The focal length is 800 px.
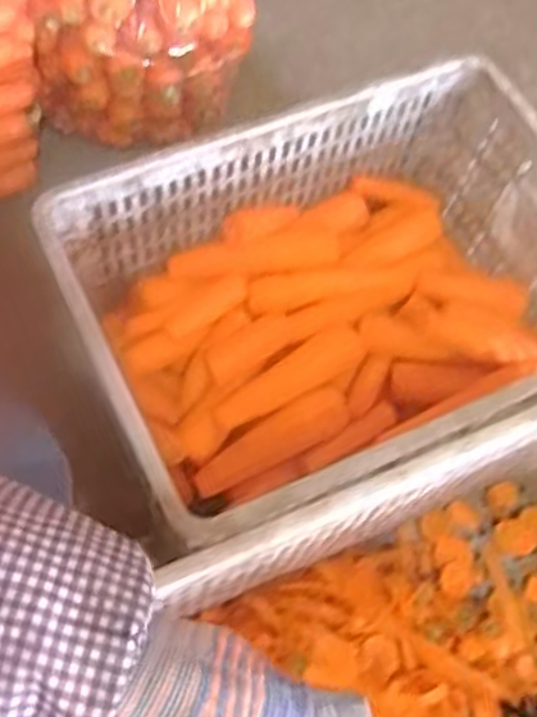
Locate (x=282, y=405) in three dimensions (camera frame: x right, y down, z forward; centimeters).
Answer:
(1.4, 4.6, 81.5)

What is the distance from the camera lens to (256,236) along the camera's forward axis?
867 millimetres

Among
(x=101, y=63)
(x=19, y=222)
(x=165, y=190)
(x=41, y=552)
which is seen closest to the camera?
(x=41, y=552)

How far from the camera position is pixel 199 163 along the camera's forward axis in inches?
29.07

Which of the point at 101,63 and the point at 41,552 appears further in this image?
the point at 101,63

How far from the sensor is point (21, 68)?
0.81m

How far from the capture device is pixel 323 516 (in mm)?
585

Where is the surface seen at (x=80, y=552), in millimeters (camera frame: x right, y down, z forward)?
(-78, 79, 333)

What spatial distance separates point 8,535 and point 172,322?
1.667ft

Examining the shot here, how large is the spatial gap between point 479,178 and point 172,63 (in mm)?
359

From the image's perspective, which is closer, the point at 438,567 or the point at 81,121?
the point at 438,567

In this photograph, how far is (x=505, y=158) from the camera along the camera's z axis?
2.716ft

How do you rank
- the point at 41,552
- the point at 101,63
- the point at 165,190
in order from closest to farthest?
the point at 41,552, the point at 165,190, the point at 101,63

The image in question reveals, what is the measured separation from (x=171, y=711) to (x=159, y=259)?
1.925 feet

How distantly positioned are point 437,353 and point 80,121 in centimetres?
51.0

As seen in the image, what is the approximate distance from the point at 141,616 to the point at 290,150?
567 millimetres

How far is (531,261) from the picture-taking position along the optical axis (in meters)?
0.86

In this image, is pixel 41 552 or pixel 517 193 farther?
pixel 517 193

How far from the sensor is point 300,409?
81.4 centimetres

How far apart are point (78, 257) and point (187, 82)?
0.803ft

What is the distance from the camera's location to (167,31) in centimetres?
78.8

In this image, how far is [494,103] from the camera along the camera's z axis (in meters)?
0.81

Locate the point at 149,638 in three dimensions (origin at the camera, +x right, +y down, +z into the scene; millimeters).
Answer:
(-49, 113, 333)
